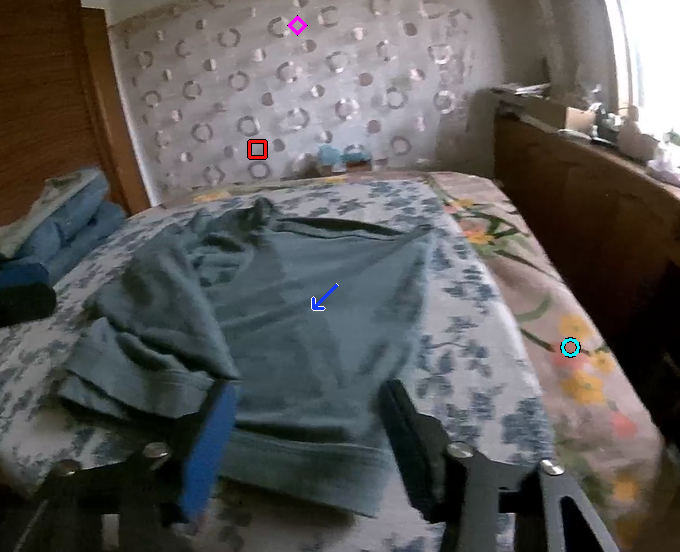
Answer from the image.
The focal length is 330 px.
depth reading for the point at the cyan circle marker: 0.50 metres.
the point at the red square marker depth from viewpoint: 2.02 metres.
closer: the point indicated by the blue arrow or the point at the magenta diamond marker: The point indicated by the blue arrow.
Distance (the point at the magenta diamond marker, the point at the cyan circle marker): 2.09 metres.
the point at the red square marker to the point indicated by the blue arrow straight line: 2.05 metres.
